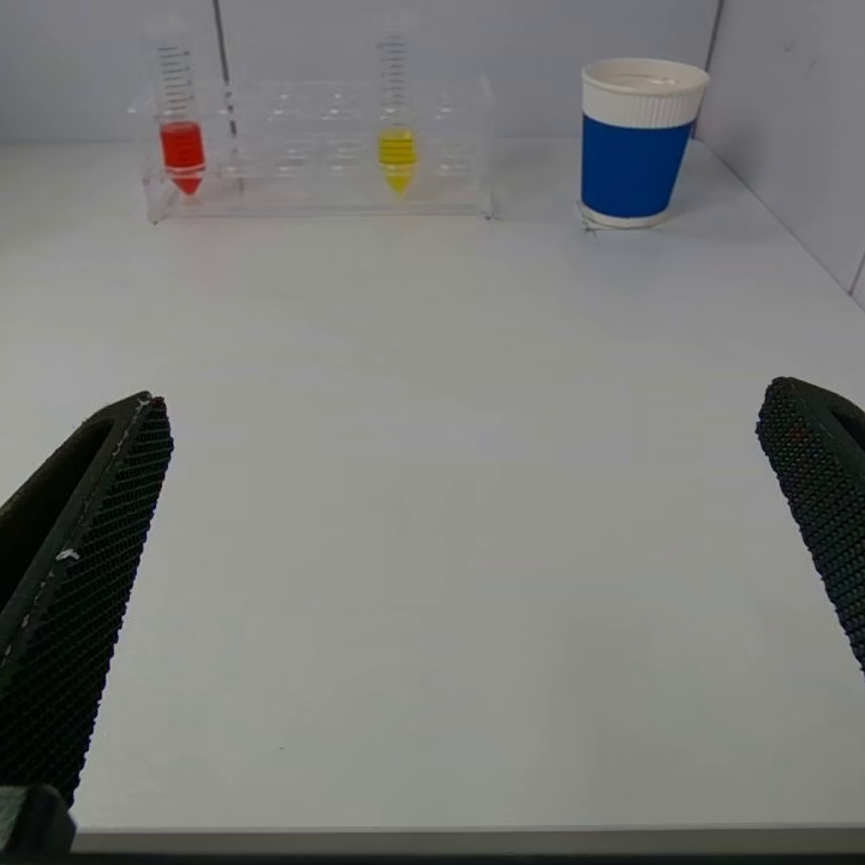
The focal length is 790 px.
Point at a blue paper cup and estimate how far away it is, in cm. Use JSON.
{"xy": [642, 94], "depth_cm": 45.5}
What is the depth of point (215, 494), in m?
0.315
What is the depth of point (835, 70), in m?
0.454
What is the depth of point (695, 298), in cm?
44.0
